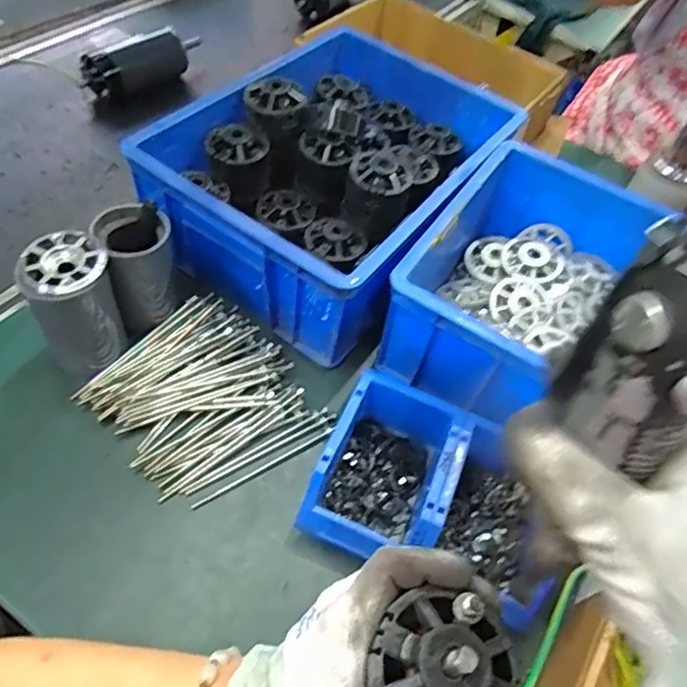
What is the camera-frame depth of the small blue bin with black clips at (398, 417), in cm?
52.0
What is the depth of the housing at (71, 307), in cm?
55.8
